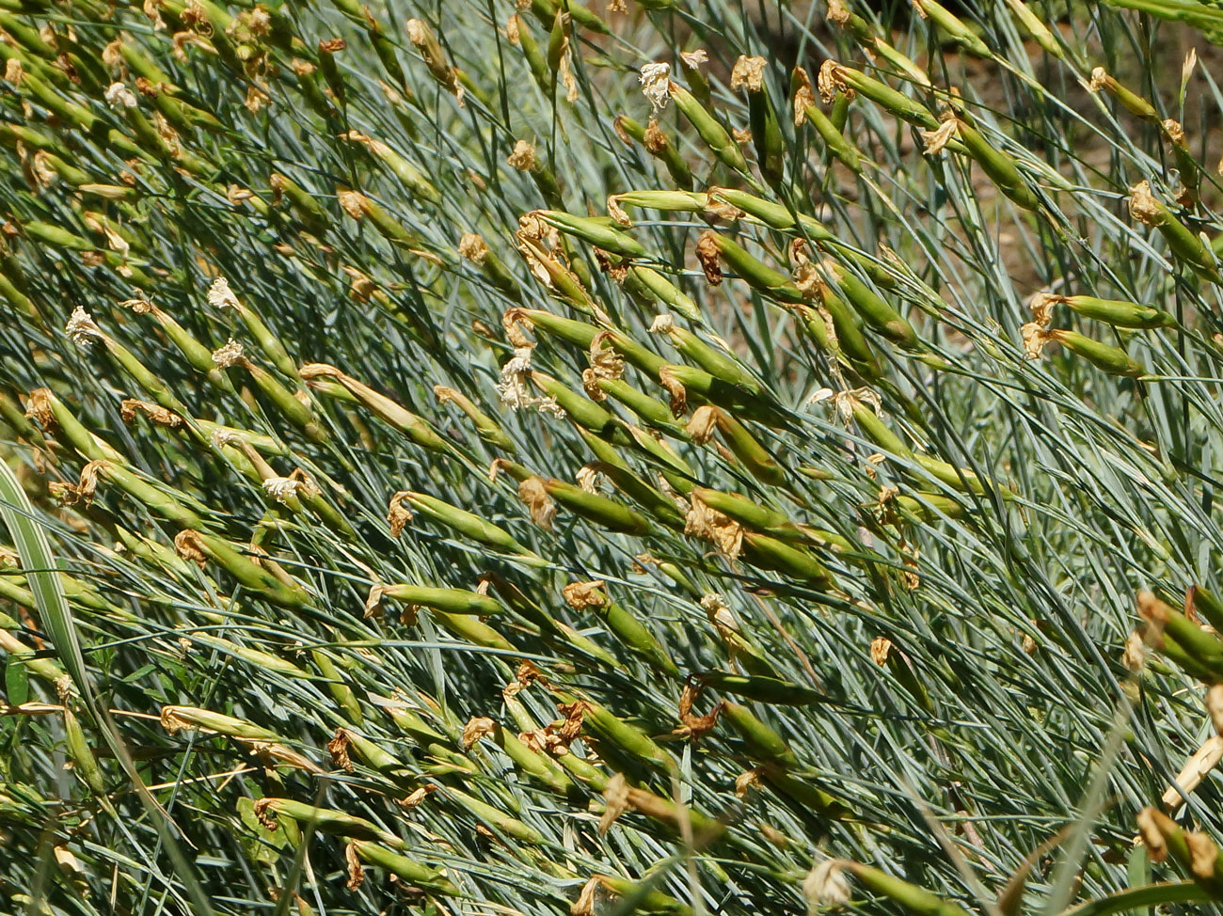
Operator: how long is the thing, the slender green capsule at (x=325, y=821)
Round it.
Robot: 3 cm
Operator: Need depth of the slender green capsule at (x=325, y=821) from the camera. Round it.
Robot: 33 cm
